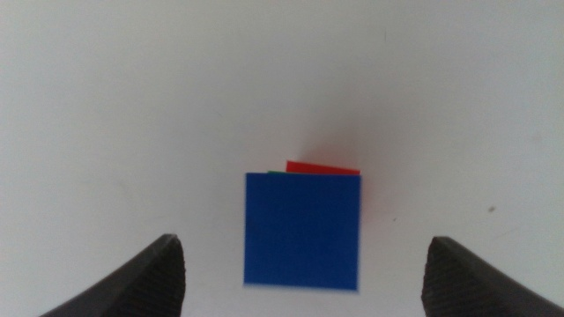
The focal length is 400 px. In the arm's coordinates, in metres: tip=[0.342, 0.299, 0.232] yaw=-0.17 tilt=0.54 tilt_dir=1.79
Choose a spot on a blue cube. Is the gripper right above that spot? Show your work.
Blue cube: pixel (303, 231)
Spot straight below the gripper: (328, 246)
Error right in the picture ≈ -0.011 m
Error up in the picture ≈ 0.006 m
Picture right, in the arm's axes = (cos(yaw), sin(yaw)) = (cos(-0.17), sin(-0.17)) = (0.986, -0.169)
Picture up, in the arm's axes = (-sin(yaw), cos(yaw)) = (0.169, 0.986)
Move = error right × picture right + error up × picture up = -0.011 × (0.986, -0.169) + 0.006 × (0.169, 0.986) = (-0.010, 0.008) m
Goal = tip + move = (0.342, 0.299) + (-0.010, 0.008) = (0.332, 0.307) m
Length of the move = √((-0.010)² + 0.008²) = 0.013 m
Lined up (within 0.02 m)? 0.013 < 0.02, so yes
